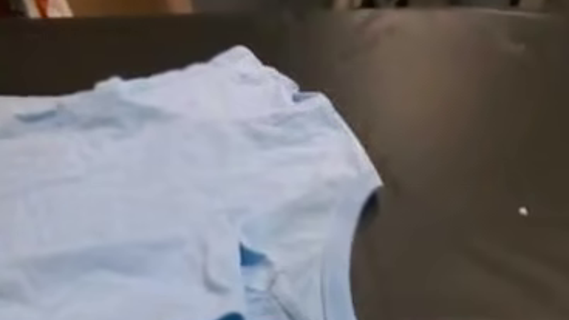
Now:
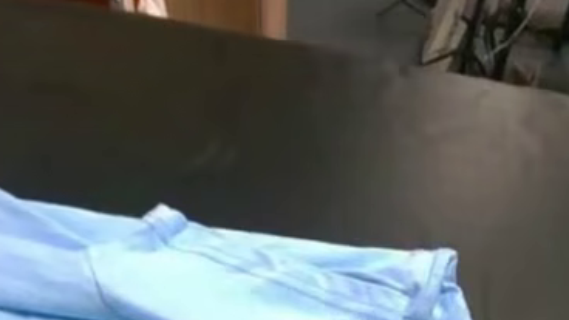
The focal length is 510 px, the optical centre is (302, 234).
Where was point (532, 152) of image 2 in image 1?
[413, 57]
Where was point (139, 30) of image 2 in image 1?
[63, 30]
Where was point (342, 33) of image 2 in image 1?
[250, 12]
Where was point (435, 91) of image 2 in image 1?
[329, 28]
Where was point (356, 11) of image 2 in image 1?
out of view
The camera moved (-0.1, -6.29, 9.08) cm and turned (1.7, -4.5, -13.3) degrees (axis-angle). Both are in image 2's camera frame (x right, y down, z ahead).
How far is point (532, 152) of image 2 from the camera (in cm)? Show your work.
Same point in image 1: (413, 57)
Lens distortion: small
With the camera's turn undone = (413, 57) rotated by (-1.7, 4.5, 13.3) degrees = (491, 105)
Shift in y = 105 - 152 = -47 px
Pixels from centre = 105 - 234 = -129 px
Depth = (focal length · move down - pixels from centre · move ahead) / shift = (510 · (-6.29) - (-129) · 9.08) / (-47) = (-3207.9 - (-1171.32)) / (-47) = -2036.58 / (-47) = 43.3 cm
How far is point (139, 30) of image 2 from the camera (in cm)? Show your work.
Same point in image 1: (63, 30)
Lens distortion: small
With the camera's turn undone = (63, 30) rotated by (-1.7, 4.5, 13.3) degrees = (161, 10)
Shift in x = 161 - 139 = 22 px
Pixels from centre = 161 - 302 = -141 px
Depth = (focal length · move right - pixels from centre · move ahead) / shift = (510 · (-0.1) - (-141) · 9.08) / 22 = (-51 - (-1280.28)) / 22 = 1229.28 / 22 = 55.9 cm
